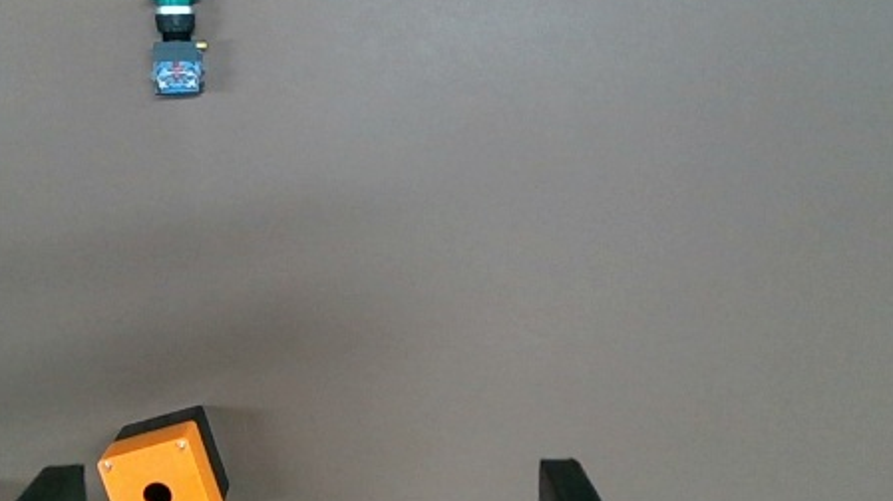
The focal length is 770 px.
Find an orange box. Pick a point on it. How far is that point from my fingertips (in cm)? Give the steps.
Where the fingertips would meet: pixel (313, 476), depth: about 16.4 cm
Orange box: pixel (164, 476), depth: about 58.1 cm
Forward = object depth - fingertip depth = 58.1 - 16.4 = 41.7 cm
Right of the fingertips: about -14.1 cm
Down from the fingertips: about 15.3 cm
Straight-line distance = sqrt(forward^2 + right^2 + down^2) = sqrt(41.7^2 + (-14.1)^2 + 15.3^2) = 46.6 cm
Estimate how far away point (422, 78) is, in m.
0.606
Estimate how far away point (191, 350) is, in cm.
63.3
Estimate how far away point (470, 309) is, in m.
0.631
